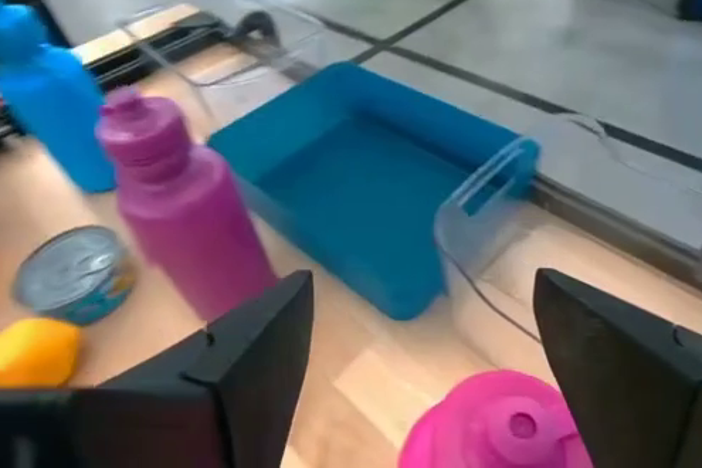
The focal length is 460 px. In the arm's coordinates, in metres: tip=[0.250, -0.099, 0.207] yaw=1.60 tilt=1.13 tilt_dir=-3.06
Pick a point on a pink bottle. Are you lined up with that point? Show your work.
Pink bottle: at (182, 210)
Going straight down, the gripper lands: below the picture
Gap right in the picture ≈ -0.144 m
Gap up in the picture ≈ 0.129 m
Picture right, in the arm's axes = (cos(yaw), sin(yaw)) = (cos(1.60), sin(1.60)) = (-0.029, 1.000)
Picture up, in the arm's axes = (-sin(yaw), cos(yaw)) = (-1.000, -0.029)
Move = gap right × picture right + gap up × picture up = -0.144 × (-0.029, 1.000) + 0.129 × (-1.000, -0.029) = (-0.125, -0.148) m
New position = tip + move = (0.250, -0.099) + (-0.125, -0.148) = (0.125, -0.247) m
Length of the move = √((-0.125)² + (-0.148)²) = 0.194 m
Lined up (within 0.02 m)? 0.194 ≥ 0.02, so no
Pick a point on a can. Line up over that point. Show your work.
Can: at (74, 275)
Going straight down, the gripper lands: below the picture
Gap right in the picture ≈ -0.290 m
Gap up in the picture ≈ 0.160 m
Picture right, in the arm's axes = (cos(yaw), sin(yaw)) = (cos(1.60), sin(1.60)) = (-0.029, 1.000)
Picture up, in the arm's axes = (-sin(yaw), cos(yaw)) = (-1.000, -0.029)
Move = gap right × picture right + gap up × picture up = -0.290 × (-0.029, 1.000) + 0.160 × (-1.000, -0.029) = (-0.152, -0.295) m
New position = tip + move = (0.250, -0.099) + (-0.152, -0.295) = (0.098, -0.394) m
Length of the move = √((-0.152)² + (-0.295)²) = 0.332 m
Lined up to begin with (within 0.02 m)? 0.332 ≥ 0.02, so no
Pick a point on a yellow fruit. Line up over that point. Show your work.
Yellow fruit: at (24, 359)
Going straight down, the gripper lands: below the picture
Gap right in the picture ≈ -0.280 m
Gap up in the picture ≈ 0.079 m
Picture right, in the arm's axes = (cos(yaw), sin(yaw)) = (cos(1.60), sin(1.60)) = (-0.029, 1.000)
Picture up, in the arm's axes = (-sin(yaw), cos(yaw)) = (-1.000, -0.029)
Move = gap right × picture right + gap up × picture up = -0.280 × (-0.029, 1.000) + 0.079 × (-1.000, -0.029) = (-0.071, -0.282) m
New position = tip + move = (0.250, -0.099) + (-0.071, -0.282) = (0.179, -0.381) m
Length of the move = √((-0.071)² + (-0.282)²) = 0.291 m
Lined up to begin with (within 0.02 m)? 0.291 ≥ 0.02, so no
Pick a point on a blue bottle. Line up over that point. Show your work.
Blue bottle: at (46, 85)
Going straight down, the gripper lands: below the picture
Gap right in the picture ≈ -0.322 m
Gap up in the picture ≈ 0.294 m
Picture right, in the arm's axes = (cos(yaw), sin(yaw)) = (cos(1.60), sin(1.60)) = (-0.029, 1.000)
Picture up, in the arm's axes = (-sin(yaw), cos(yaw)) = (-1.000, -0.029)
Move = gap right × picture right + gap up × picture up = -0.322 × (-0.029, 1.000) + 0.294 × (-1.000, -0.029) = (-0.285, -0.331) m
New position = tip + move = (0.250, -0.099) + (-0.285, -0.331) = (-0.035, -0.430) m
Length of the move = √((-0.285)² + (-0.331)²) = 0.437 m
Lined up to begin with (within 0.02 m)? 0.437 ≥ 0.02, so no
